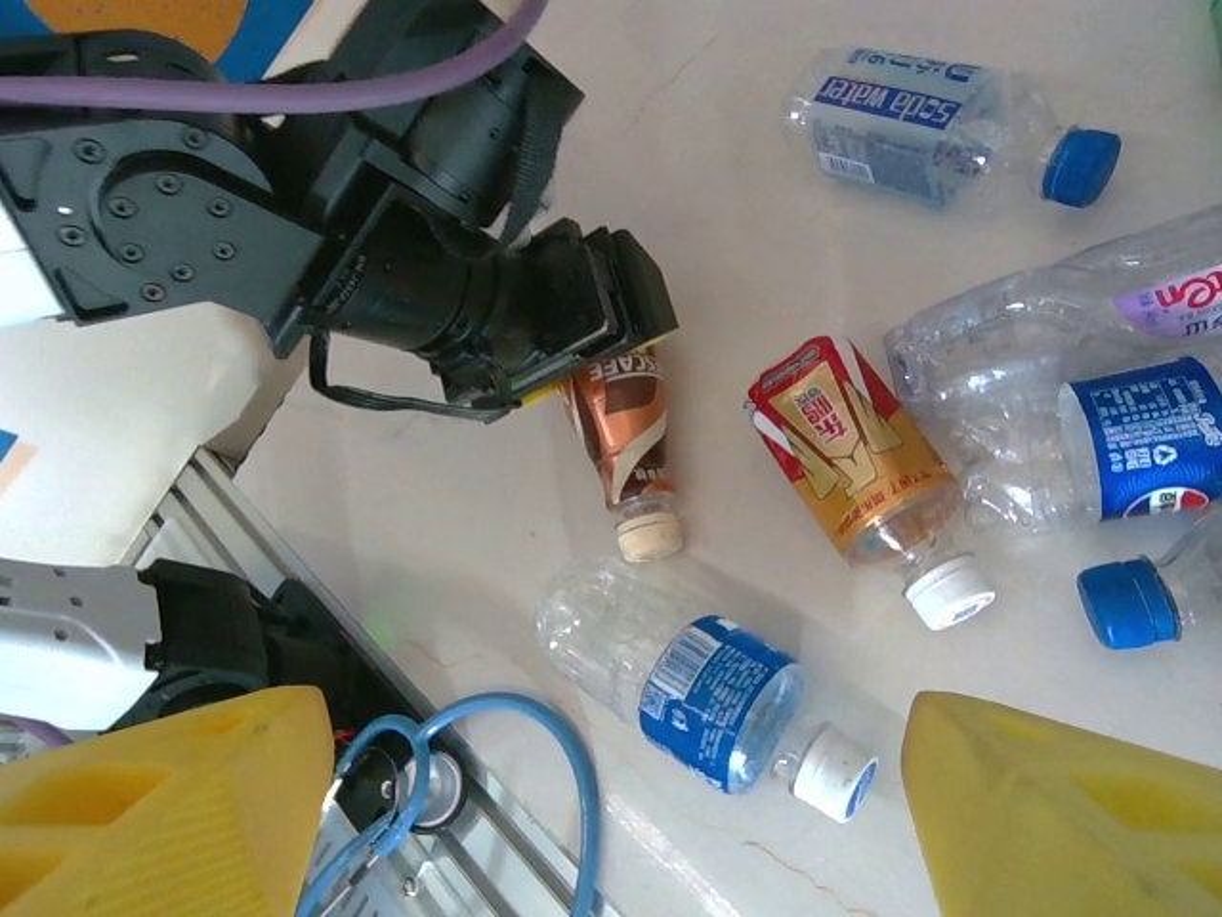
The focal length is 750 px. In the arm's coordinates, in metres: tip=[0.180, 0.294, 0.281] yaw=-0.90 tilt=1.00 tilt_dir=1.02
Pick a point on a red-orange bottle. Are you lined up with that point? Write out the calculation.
Red-orange bottle: pixel (844, 463)
Spot straight below the gripper: (924, 784)
Error right in the picture ≈ -0.004 m
Error up in the picture ≈ 0.122 m
Picture right, in the arm's axes = (cos(yaw), sin(yaw)) = (cos(-0.90), sin(-0.90)) = (0.622, -0.783)
Picture up, in the arm's axes = (-sin(yaw), cos(yaw)) = (0.783, 0.622)
Move = error right * picture right + error up * picture up = -0.004 * (0.622, -0.783) + 0.122 * (0.783, 0.622) = (0.093, 0.079) m
Goal = tip + move = (0.180, 0.294) + (0.093, 0.079) = (0.273, 0.373) m
Length of the move = sqrt(0.093^2 + 0.079^2) = 0.122 m
Lined up (within 0.02 m)? 0.122 >= 0.02, so no
